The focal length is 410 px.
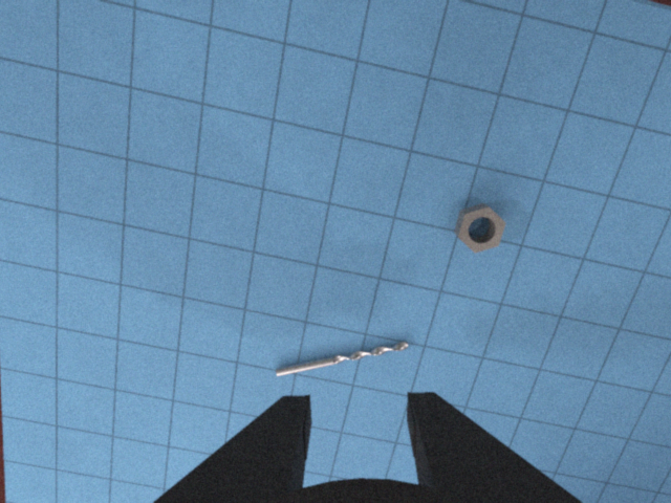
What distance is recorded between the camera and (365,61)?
14.7 cm

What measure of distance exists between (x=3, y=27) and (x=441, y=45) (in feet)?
0.507

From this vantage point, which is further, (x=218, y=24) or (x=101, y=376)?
(x=101, y=376)

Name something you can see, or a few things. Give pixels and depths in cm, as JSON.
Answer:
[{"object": "nut", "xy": [489, 236], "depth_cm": 15.6}]

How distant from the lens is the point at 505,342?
17.4 cm

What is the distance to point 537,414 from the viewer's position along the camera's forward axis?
184 millimetres

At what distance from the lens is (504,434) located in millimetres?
188

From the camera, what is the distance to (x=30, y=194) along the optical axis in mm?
171

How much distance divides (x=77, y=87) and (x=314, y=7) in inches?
3.59

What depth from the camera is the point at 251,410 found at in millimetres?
194

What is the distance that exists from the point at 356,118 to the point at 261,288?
0.259 feet

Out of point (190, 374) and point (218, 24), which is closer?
point (218, 24)

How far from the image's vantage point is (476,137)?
0.151m

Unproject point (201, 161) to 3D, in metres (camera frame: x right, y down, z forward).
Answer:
(-0.051, -0.034, 0.162)

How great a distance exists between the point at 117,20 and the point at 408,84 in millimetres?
104

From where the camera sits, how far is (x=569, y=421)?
0.183 meters

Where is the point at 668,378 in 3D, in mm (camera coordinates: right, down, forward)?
(148, 57, 174)
